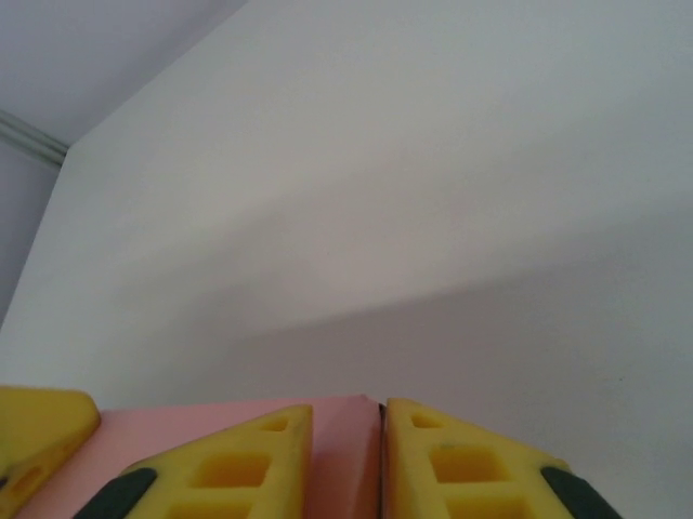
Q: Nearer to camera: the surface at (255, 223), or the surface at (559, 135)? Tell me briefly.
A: Closer: the surface at (559, 135)
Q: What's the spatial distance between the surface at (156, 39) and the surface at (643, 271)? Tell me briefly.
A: Close to 65.6cm.
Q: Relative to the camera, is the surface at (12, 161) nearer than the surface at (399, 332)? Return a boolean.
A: false
